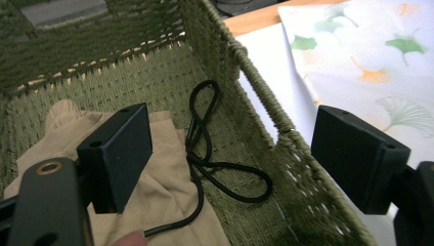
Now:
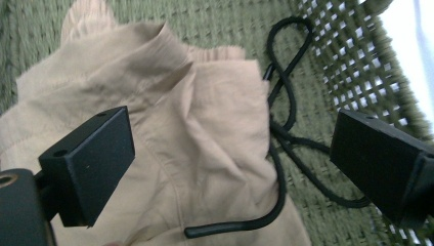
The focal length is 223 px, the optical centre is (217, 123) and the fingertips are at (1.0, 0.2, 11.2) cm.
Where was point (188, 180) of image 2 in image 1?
[139, 205]
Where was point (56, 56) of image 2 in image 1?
[43, 141]
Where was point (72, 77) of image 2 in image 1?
[53, 152]
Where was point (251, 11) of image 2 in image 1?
[178, 82]
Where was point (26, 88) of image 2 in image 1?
[24, 164]
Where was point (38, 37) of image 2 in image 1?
[29, 127]
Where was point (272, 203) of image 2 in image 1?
[194, 207]
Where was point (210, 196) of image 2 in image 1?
[152, 212]
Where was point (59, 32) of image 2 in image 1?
[44, 122]
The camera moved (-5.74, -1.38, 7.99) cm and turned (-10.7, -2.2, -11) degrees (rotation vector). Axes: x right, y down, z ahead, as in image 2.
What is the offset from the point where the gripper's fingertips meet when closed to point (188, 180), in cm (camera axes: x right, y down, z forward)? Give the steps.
Same point in image 1: (139, 205)
Lens distortion: small
Corrected for the turn = (139, 205) rotated by (10.7, 2.2, 11) degrees = (142, 145)
Parallax in x = 142 − 188 = -46 px
Pixels from centre = 142 − 217 = -75 px
Depth = (focal length × move right − pixels from centre × move ahead) / parallax = (223 × (-5.74) − (-75) × 7.99) / (-46) = (-1280.02 − (-599.25)) / (-46) = -680.77 / (-46) = 14.8 cm
Right of the camera = (x − centre x) × depth / focal length = (188 − 217) × 14.8 / 223 = -1.9 cm
Down from the camera = (y − centre y) × depth / focal length = (180 − 123) × 14.8 / 223 = 3.8 cm
Offset = (right, down, depth) − fingertips = (-1.9, 3.8, 14.8) − (1.0, 0.2, 11.2) = (-2.9, 3.6, 3.6) cm
Between the fingers? no
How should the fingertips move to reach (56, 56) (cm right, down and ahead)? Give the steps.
Same point in image 1: (43, 141)
Lens distortion: small
Corrected for the turn = (43, 141) rotated by (10.7, 2.2, 11) degrees = (57, 67)
Parallax in y = 67 − 56 = 11 px
Pixels from centre = 67 − 123 = -56 px
Depth = (focal length × move down − pixels from centre × move ahead) / parallax = (223 × (-1.38) − (-56) × 7.99) / 11 = (-307.74 − (-447.44)) / 11 = 139.7 / 11 = 12.7 cm
Right of the camera = (x − centre x) × depth / focal length = (56 − 217) × 12.7 / 223 = -9.2 cm
Down from the camera = (y − centre y) × depth / focal length = (56 − 123) × 12.7 / 223 = -3.8 cm
Offset = (right, down, depth) − fingertips = (-9.2, -3.8, 12.7) − (1.0, 0.2, 11.2) = (-10.2, -4.0, 1.5) cm
Between the fingers? no
